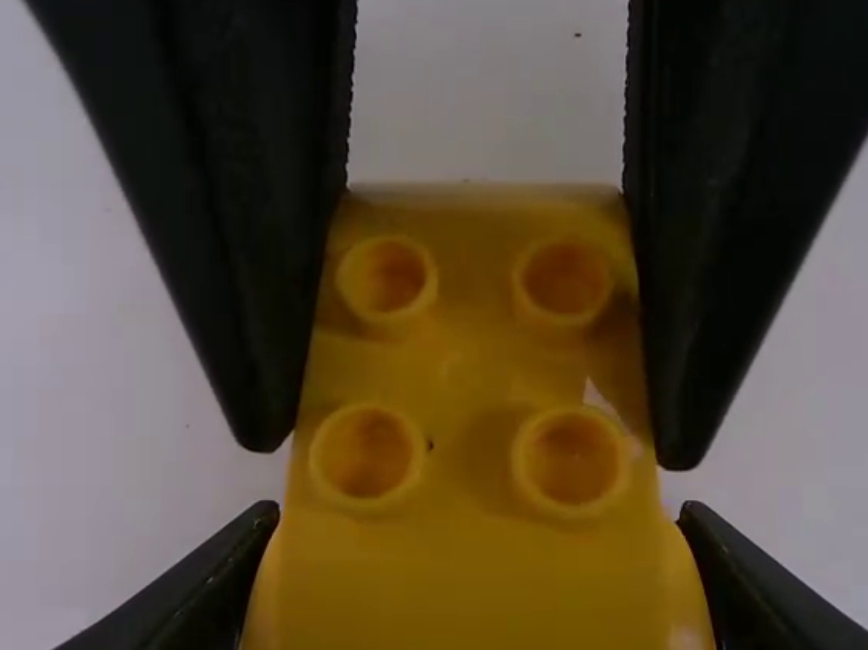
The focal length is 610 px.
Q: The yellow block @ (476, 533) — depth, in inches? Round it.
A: 2 inches
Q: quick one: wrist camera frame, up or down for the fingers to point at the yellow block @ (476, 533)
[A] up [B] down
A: A
